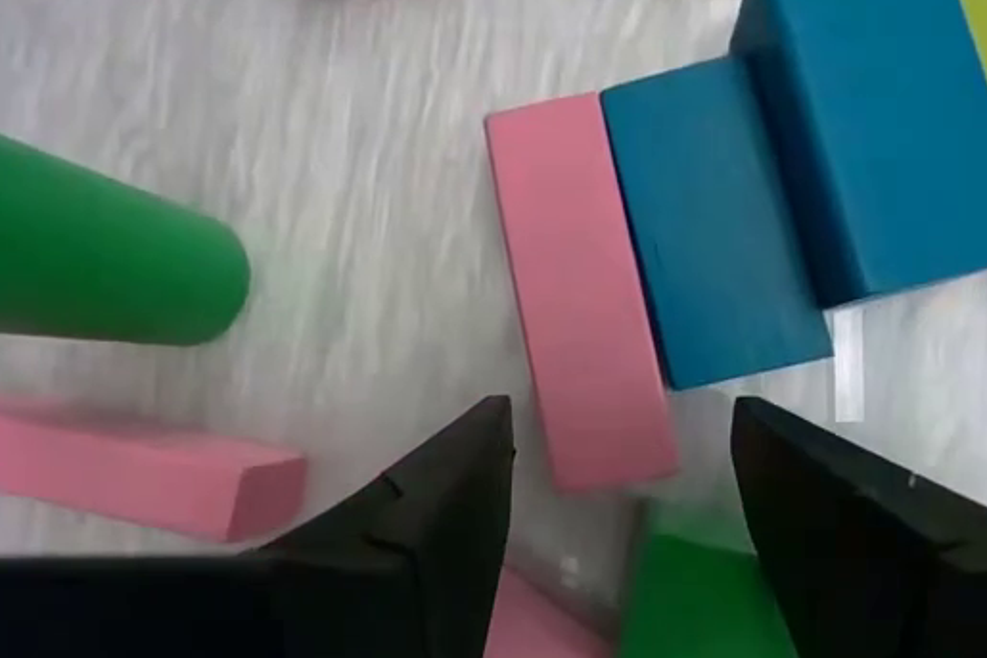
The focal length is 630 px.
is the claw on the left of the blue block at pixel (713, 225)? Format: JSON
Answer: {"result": true}
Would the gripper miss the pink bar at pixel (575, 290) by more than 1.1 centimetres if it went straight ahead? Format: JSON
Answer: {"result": true}
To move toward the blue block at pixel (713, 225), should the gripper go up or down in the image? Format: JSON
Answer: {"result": "up"}
